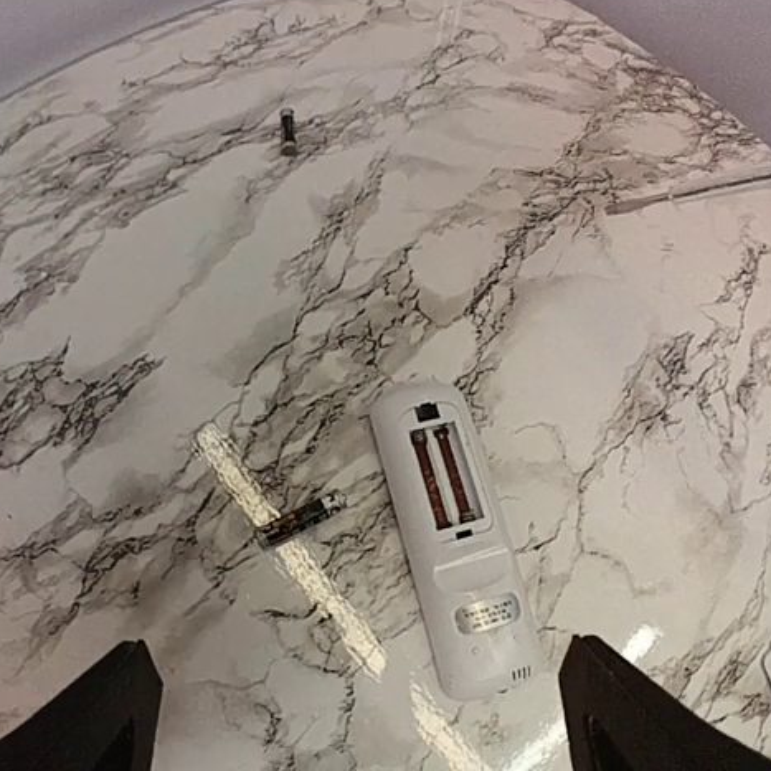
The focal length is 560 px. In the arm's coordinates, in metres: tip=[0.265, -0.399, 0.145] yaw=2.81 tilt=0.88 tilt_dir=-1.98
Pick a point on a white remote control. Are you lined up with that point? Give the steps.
White remote control: at (454, 535)
Going straight down, the gripper lands at: (333, 657)
Error right in the image ≈ 0.050 m
Error up in the image ≈ 0.049 m
Image right, in the arm's axes = (cos(yaw), sin(yaw)) = (cos(2.81), sin(2.81)) = (-0.946, 0.326)
Image up, in the arm's axes = (-sin(yaw), cos(yaw)) = (-0.326, -0.946)
Move = error right × image right + error up × image up = 0.050 × (-0.946, 0.326) + 0.049 × (-0.326, -0.946) = (-0.063, -0.030) m
Goal = tip + move = (0.265, -0.399) + (-0.063, -0.030) = (0.202, -0.429) m
Distance to move = √((-0.063)² + (-0.030)²) = 0.070 m
Lined up (within 0.02 m)? 0.070 ≥ 0.02, so no
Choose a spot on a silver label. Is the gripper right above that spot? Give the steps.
Silver label: at (484, 614)
Going straight down, the gripper lands at: (333, 657)
Error right in the image ≈ 0.061 m
Error up in the image ≈ 0.015 m
Image right, in the arm's axes = (cos(yaw), sin(yaw)) = (cos(2.81), sin(2.81)) = (-0.946, 0.326)
Image up, in the arm's axes = (-sin(yaw), cos(yaw)) = (-0.326, -0.946)
Move = error right × image right + error up × image up = 0.061 × (-0.946, 0.326) + 0.015 × (-0.326, -0.946) = (-0.063, 0.006) m
Goal = tip + move = (0.265, -0.399) + (-0.063, 0.006) = (0.202, -0.393) m
Distance to move = √((-0.063)² + 0.006²) = 0.063 m
Lined up (within 0.02 m)? 0.063 ≥ 0.02, so no
